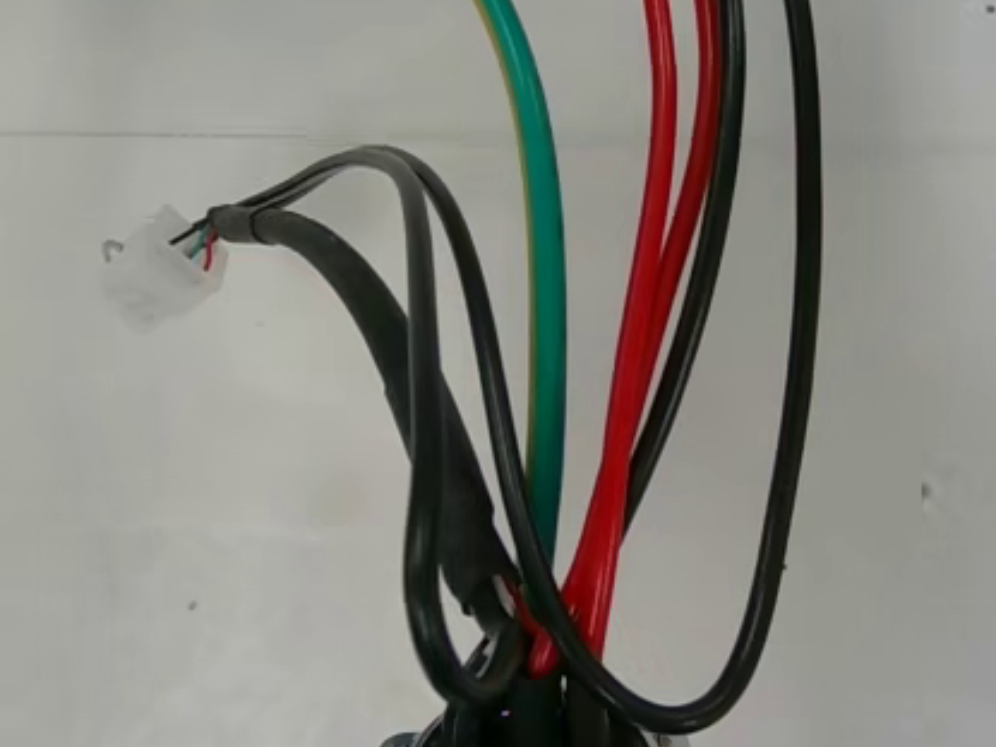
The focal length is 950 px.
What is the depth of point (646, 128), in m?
0.23
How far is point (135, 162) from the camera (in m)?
0.22
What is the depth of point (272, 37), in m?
0.23
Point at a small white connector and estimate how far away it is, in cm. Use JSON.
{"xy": [145, 279], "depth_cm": 22.0}
